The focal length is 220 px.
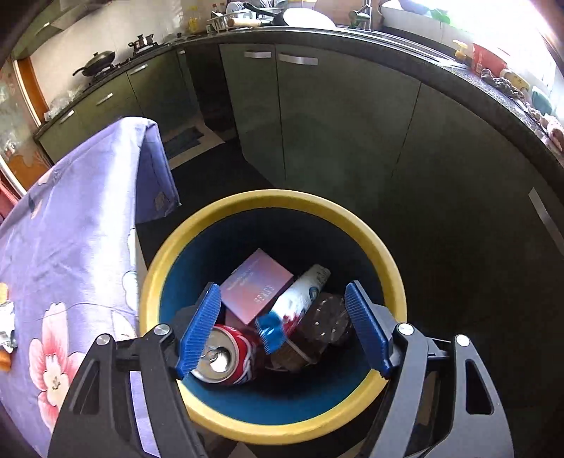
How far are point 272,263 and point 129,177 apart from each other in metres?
0.225

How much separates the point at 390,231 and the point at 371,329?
0.478 meters

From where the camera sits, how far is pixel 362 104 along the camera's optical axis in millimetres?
346

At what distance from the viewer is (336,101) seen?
0.394 meters

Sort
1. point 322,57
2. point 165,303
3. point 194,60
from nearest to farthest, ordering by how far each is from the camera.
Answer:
point 165,303 < point 322,57 < point 194,60

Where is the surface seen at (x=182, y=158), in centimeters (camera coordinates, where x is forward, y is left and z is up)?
(129.2, 65.7, 49.3)

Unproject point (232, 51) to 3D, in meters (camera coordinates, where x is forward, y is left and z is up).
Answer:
(0.560, 0.169, 0.645)

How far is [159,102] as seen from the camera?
1.278 m

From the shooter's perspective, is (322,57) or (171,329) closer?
(171,329)

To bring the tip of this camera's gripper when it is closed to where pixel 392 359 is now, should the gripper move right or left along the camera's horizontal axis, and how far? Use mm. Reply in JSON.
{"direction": "right", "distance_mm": 39}

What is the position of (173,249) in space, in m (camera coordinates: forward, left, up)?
(0.209, 0.112, -0.018)

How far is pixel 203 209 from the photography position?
22.1 cm

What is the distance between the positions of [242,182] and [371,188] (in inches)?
30.14

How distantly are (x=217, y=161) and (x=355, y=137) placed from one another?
99.1 cm

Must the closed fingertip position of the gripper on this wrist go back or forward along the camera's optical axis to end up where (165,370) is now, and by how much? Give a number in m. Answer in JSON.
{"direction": "back", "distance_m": 0.077}

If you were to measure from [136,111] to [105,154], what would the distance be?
1539mm

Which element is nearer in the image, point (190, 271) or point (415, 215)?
point (190, 271)

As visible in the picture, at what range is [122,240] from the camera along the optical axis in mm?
191

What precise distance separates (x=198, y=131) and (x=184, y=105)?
0.301 metres

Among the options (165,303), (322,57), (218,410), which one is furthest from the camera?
(322,57)

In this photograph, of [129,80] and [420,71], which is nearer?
[420,71]

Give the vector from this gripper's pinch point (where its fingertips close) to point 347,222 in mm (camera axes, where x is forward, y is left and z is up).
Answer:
(69, -63, 46)

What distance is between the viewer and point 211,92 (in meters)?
0.972

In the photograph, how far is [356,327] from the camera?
0.094 m

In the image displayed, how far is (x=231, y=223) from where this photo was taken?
9.34 inches

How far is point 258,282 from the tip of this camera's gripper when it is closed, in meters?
0.111

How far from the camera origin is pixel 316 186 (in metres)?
0.687
